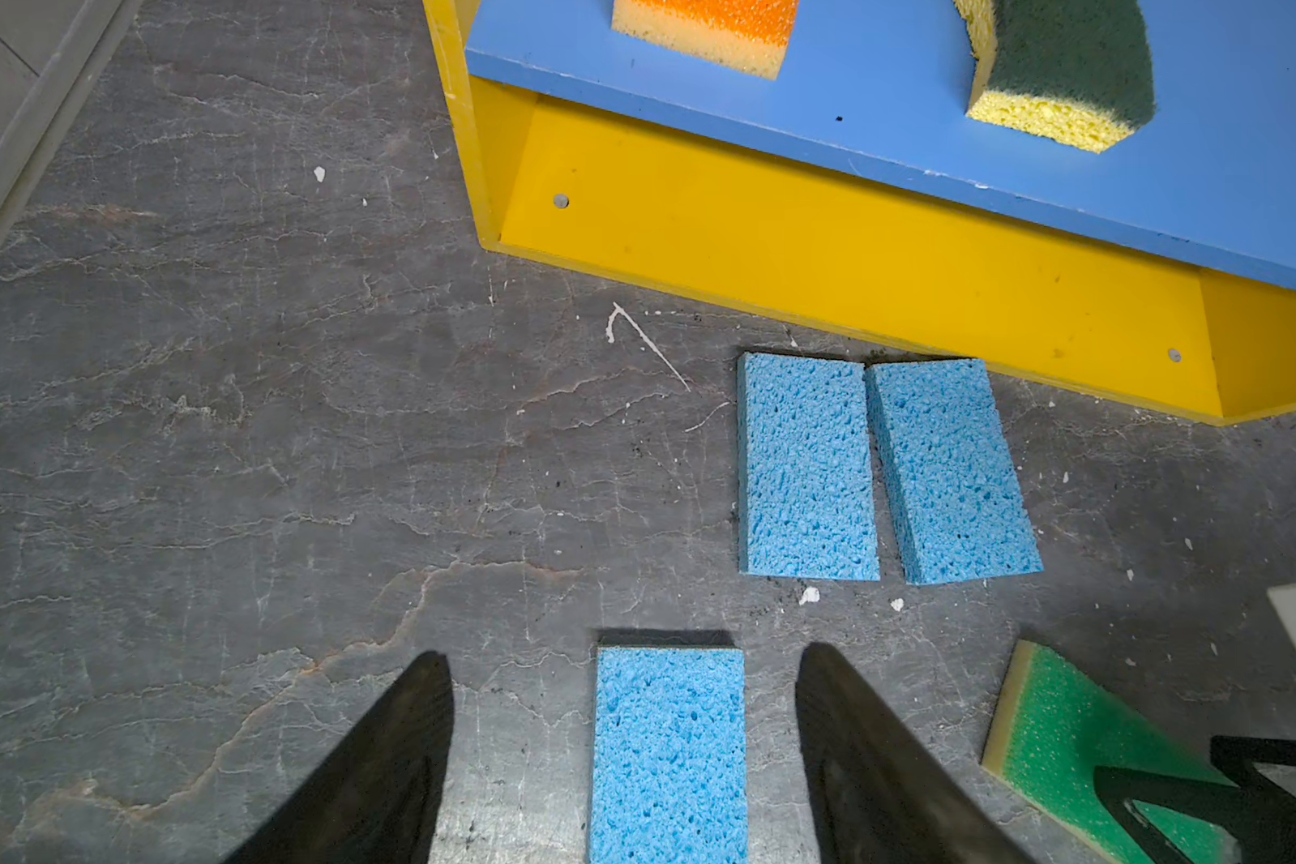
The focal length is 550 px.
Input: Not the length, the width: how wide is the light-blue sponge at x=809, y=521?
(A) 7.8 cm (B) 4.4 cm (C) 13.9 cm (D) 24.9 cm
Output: A
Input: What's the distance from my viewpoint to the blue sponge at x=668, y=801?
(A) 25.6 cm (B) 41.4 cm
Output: A
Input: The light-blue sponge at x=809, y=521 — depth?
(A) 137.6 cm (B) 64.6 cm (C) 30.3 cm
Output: C
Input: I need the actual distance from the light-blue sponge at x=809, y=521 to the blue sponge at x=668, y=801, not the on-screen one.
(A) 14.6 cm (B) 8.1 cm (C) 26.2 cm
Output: A
